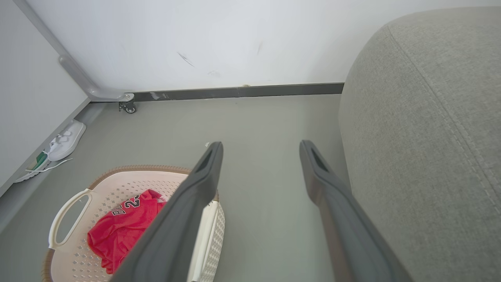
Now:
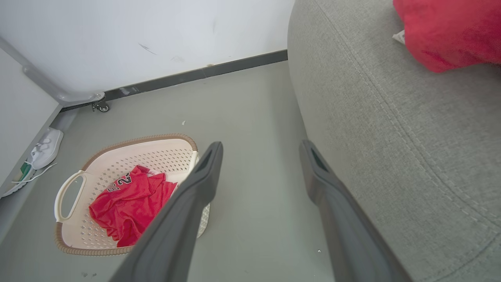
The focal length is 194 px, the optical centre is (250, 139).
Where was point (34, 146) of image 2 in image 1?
[54, 137]
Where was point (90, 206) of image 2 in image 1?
[89, 232]
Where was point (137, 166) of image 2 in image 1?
[148, 190]
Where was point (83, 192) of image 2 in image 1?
[85, 214]
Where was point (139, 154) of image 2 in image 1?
[153, 180]
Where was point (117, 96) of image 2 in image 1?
[146, 99]
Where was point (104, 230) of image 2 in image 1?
[99, 259]
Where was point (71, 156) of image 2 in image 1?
[87, 154]
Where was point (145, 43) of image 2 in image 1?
[184, 53]
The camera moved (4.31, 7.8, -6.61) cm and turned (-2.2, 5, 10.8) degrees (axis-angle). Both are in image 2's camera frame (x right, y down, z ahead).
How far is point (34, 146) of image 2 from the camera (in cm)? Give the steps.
In image 1: (54, 137)
Lens distortion: too large to triangulate
Estimated depth ≈ 63.7 cm
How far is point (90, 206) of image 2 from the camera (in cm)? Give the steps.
In image 1: (89, 232)
Lens distortion: too large to triangulate
Estimated depth ≈ 41.1 cm
